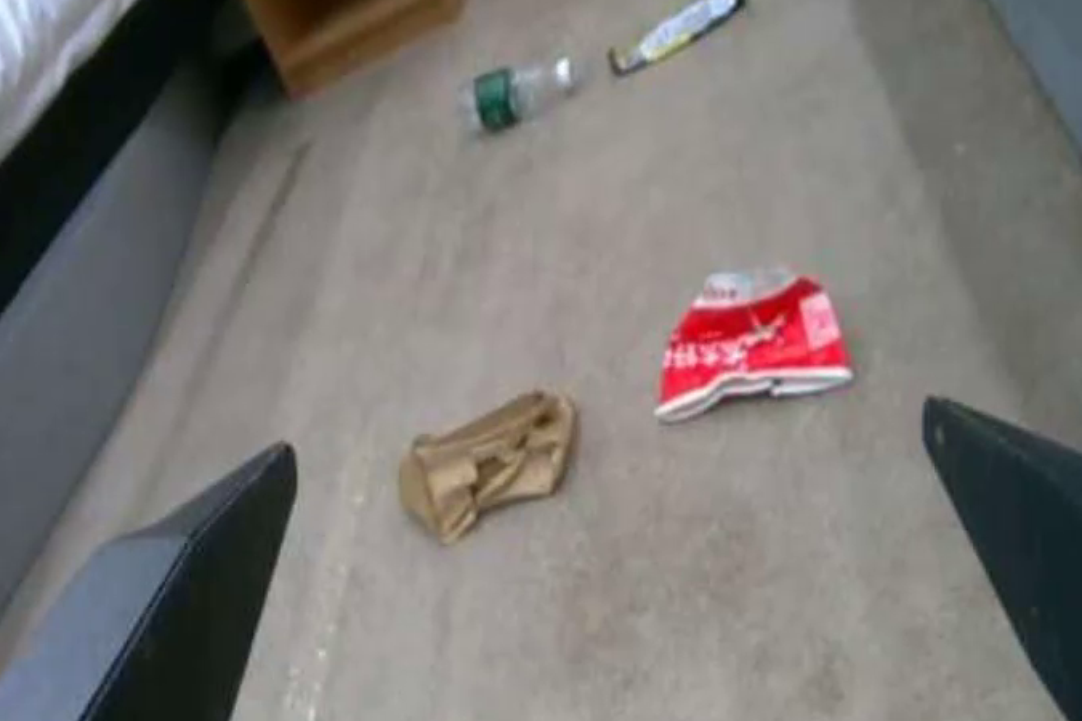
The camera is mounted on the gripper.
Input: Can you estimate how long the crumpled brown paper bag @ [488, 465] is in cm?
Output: 18.0 cm
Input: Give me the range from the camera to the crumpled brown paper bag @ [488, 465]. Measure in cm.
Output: 72.8 cm
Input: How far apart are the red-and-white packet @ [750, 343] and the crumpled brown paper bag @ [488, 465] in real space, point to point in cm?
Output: 24.8 cm
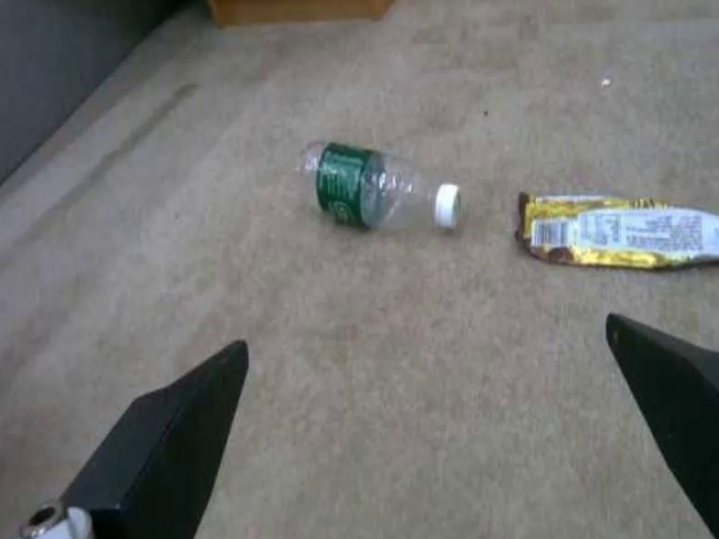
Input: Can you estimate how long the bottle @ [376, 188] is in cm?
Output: 14.9 cm
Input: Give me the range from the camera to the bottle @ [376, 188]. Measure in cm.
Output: 45.1 cm
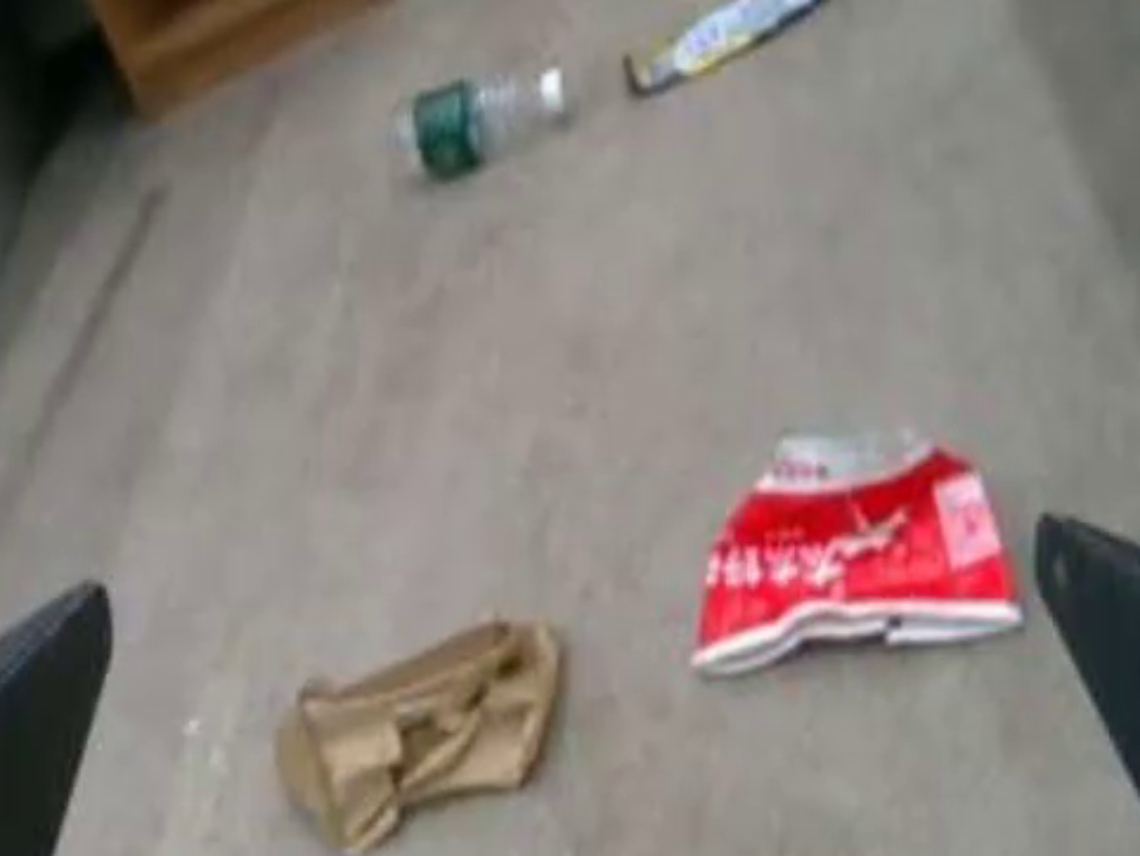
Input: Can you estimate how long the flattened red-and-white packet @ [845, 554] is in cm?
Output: 15.0 cm
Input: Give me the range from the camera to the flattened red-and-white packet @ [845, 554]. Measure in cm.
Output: 62.5 cm
